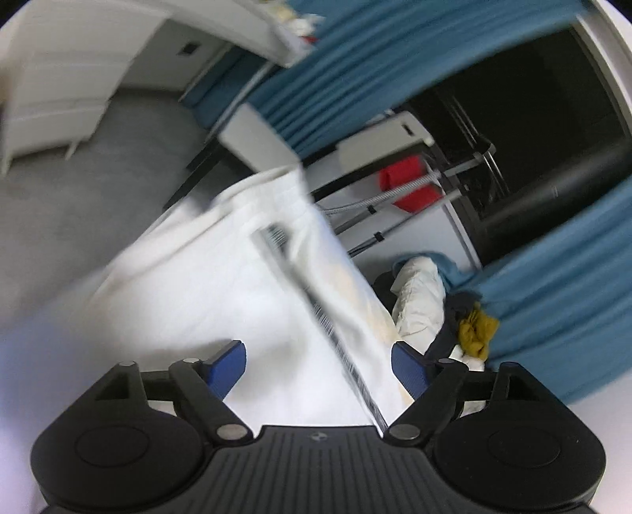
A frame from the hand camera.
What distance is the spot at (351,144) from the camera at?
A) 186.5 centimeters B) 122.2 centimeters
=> B
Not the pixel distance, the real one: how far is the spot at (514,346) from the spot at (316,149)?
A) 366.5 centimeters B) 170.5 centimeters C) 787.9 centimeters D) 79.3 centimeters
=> B
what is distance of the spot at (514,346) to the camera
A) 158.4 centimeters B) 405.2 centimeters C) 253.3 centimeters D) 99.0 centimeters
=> A
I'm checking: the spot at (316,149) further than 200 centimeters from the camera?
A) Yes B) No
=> B
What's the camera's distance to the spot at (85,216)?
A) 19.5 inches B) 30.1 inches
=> B
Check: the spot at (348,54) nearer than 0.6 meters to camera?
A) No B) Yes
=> A
